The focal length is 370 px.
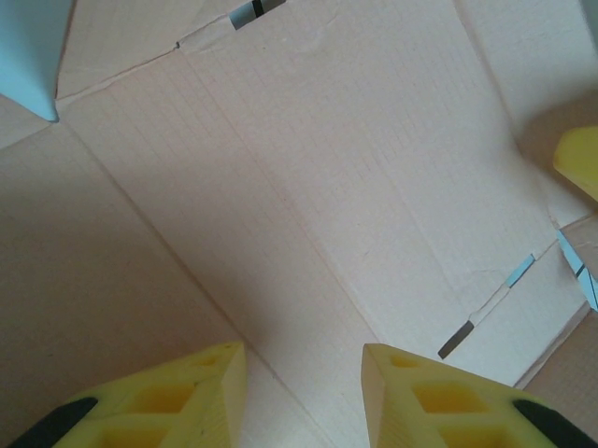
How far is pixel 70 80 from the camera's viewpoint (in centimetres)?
8.2

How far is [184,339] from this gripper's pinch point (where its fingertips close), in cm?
3.1

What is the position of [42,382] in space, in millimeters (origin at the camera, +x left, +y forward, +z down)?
(55, 79, 34)

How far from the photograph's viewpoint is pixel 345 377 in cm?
12.1

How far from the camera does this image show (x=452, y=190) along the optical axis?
0.15m

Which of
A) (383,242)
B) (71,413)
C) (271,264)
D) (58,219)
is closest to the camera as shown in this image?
(71,413)

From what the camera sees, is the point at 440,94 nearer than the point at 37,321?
No

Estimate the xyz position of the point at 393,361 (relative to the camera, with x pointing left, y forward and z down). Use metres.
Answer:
(-0.021, 0.080, 0.030)

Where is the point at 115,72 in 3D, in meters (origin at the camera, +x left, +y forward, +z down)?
(0.044, 0.089, -0.037)

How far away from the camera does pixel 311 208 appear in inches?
4.71

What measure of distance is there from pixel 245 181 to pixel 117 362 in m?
0.06

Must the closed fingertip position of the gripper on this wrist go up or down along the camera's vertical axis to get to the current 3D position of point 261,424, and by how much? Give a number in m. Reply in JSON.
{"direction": "down", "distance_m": 0.022}

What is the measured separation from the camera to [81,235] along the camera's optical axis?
0.272 ft

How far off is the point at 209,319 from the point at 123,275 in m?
0.03

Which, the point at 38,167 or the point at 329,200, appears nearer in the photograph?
the point at 38,167

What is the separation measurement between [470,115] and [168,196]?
11.9 centimetres

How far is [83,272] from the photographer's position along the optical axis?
0.276 feet

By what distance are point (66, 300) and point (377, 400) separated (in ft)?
0.23

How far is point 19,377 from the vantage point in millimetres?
77

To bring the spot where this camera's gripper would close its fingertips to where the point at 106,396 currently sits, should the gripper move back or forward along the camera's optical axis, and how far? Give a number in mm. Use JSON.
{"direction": "back", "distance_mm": 28}

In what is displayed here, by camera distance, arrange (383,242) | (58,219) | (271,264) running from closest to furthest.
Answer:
(58,219)
(271,264)
(383,242)

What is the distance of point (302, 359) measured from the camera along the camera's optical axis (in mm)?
114

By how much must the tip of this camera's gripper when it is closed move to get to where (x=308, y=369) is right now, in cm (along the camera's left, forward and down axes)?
(-0.2, 2.1, 1.0)

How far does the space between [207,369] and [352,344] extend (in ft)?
0.20

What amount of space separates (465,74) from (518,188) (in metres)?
0.06

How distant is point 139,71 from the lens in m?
0.09

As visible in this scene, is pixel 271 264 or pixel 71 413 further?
pixel 271 264
